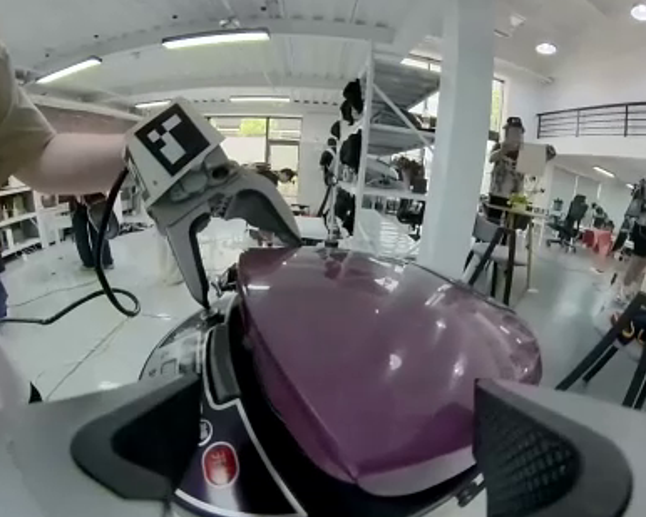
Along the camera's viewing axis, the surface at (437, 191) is 1.36 m out.
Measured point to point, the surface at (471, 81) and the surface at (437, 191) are 0.67 m apart.
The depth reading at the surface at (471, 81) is 1.09 m.
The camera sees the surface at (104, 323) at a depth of 1.57 m.
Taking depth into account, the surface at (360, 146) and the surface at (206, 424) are 1.60 m apart.
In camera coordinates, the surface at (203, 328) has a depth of 0.20 m.
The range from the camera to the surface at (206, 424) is 0.12 m.
